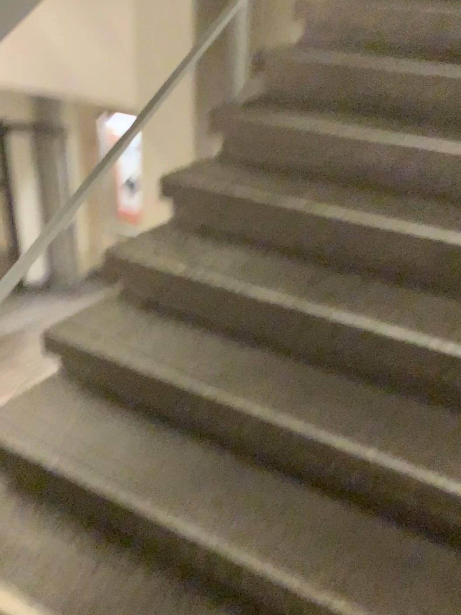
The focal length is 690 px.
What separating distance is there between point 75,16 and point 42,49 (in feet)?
0.95

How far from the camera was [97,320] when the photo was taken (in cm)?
207

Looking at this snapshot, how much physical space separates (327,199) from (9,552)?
131 cm

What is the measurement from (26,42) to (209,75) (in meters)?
1.53

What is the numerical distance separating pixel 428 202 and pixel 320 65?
75 centimetres

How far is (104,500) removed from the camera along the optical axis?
1638mm

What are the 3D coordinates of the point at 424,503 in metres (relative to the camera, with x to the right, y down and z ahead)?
(0.43, 0.44, 1.51)

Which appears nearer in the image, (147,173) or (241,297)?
(241,297)

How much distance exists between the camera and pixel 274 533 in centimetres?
155

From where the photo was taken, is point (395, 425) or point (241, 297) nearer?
point (395, 425)

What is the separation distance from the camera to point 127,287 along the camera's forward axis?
2.11 metres

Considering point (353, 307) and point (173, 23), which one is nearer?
point (353, 307)

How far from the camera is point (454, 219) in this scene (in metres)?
1.99

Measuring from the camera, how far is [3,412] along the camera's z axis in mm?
1910

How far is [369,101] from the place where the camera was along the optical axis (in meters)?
2.33

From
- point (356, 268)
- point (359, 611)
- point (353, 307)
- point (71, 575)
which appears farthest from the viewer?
point (356, 268)

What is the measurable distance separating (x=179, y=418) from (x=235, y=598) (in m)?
0.48

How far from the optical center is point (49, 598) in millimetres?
1584

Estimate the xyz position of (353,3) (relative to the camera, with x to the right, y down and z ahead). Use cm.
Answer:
(46, -113, 262)

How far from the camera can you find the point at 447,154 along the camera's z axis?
6.84 feet

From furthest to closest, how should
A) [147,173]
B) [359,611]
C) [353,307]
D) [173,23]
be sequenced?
1. [147,173]
2. [173,23]
3. [353,307]
4. [359,611]

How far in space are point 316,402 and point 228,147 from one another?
120 cm

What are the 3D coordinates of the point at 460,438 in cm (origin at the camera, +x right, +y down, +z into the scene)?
(54, 31, 159)
